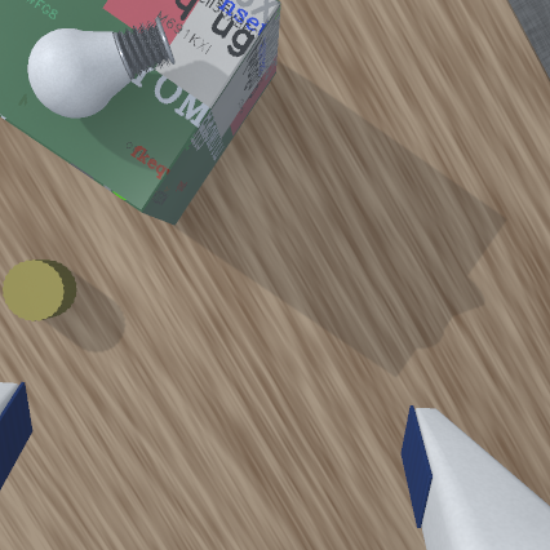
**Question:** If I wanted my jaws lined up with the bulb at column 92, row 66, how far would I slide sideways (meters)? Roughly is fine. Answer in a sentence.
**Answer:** The left/right gap between the gripper fingers and the bulb at column 92, row 66 measures 0.05 m to the left.

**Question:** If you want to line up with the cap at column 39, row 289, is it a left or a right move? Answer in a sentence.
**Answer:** For alignment with the cap at column 39, row 289, the direction of travel is left.

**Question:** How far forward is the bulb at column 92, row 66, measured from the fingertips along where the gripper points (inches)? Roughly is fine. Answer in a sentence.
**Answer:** Along the gripper's pointing direction, the bulb at column 92, row 66 lies ahead of the fingertips by 5 in.

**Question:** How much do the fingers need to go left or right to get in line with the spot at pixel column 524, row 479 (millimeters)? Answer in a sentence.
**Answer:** The left-right offset of the spot at pixel column 524, row 479 with respect to the end effector is 147 mm to the right.

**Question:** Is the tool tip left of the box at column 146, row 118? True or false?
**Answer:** False

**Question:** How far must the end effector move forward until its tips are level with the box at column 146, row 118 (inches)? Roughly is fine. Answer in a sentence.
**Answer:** Along the gripper's pointing direction, the box at column 146, row 118 lies ahead of the fingertips by 6 in.

